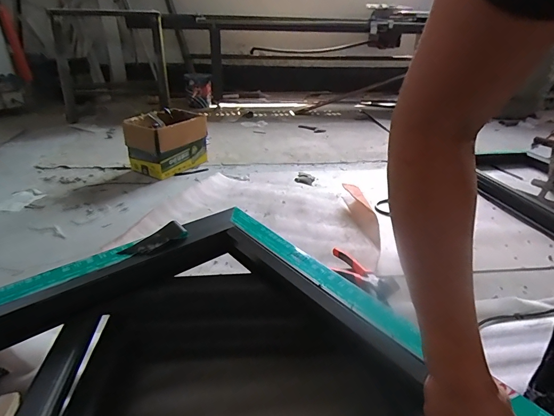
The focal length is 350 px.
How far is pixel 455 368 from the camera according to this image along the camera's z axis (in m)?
0.29

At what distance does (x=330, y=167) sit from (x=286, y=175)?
27.7 cm

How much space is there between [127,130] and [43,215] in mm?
512

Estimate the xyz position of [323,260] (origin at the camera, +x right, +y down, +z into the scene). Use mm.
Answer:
(139, 155, 1046)

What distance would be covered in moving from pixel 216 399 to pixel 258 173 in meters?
1.20

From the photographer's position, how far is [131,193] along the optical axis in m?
1.50

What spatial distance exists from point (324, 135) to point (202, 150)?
0.97 meters

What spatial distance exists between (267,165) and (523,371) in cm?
138.9

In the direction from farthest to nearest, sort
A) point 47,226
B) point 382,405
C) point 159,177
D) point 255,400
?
point 159,177 → point 47,226 → point 255,400 → point 382,405

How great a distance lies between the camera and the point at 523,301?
3.105ft

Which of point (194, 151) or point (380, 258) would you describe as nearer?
point (380, 258)

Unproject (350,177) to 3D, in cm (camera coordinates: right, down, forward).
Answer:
(35.9, -14.8, 171.7)

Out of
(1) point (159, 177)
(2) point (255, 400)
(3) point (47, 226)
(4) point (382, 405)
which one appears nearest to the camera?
(4) point (382, 405)

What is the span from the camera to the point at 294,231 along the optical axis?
1.20 meters

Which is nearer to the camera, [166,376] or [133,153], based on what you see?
[166,376]

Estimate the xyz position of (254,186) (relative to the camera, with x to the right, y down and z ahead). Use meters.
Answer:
(-0.099, -0.097, 1.566)

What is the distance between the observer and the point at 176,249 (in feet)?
2.03

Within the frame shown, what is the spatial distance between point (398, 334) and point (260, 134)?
2.11 meters

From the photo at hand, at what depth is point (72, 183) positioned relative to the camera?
5.144ft

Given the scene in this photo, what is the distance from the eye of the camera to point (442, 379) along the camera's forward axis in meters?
0.31

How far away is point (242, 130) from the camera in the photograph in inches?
97.67

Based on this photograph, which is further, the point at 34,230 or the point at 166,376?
the point at 34,230

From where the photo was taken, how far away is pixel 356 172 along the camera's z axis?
1795mm
